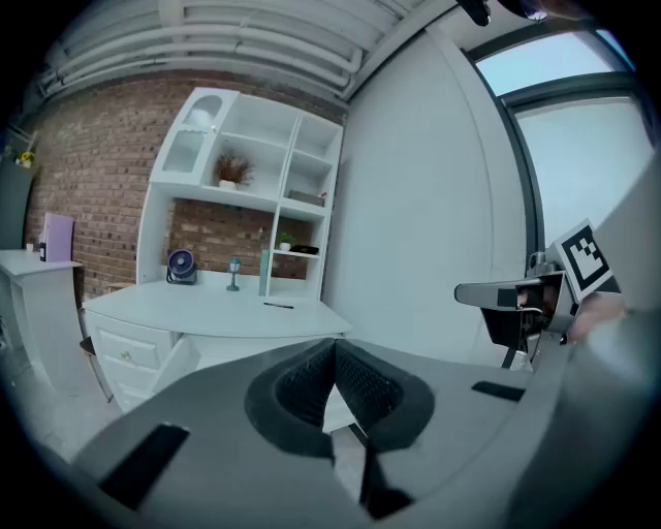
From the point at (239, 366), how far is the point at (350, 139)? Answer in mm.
approx. 1573 mm
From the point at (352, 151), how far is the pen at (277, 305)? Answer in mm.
approx. 1251 mm
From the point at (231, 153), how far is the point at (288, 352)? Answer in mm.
approx. 1056 mm
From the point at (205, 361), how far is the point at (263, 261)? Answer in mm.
approx. 525 mm
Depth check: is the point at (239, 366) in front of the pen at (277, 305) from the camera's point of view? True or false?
true
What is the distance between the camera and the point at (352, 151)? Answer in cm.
approx. 111 cm
